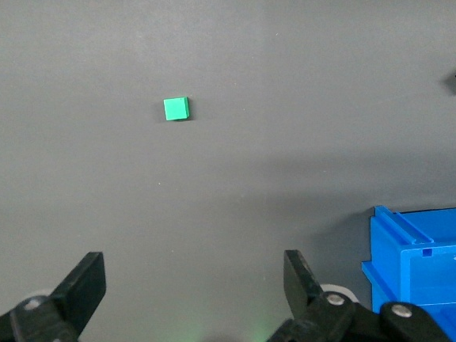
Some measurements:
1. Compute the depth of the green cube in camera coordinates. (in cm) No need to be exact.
52 centimetres
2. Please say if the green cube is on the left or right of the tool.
left
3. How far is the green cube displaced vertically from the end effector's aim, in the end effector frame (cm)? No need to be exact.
up by 11 centimetres
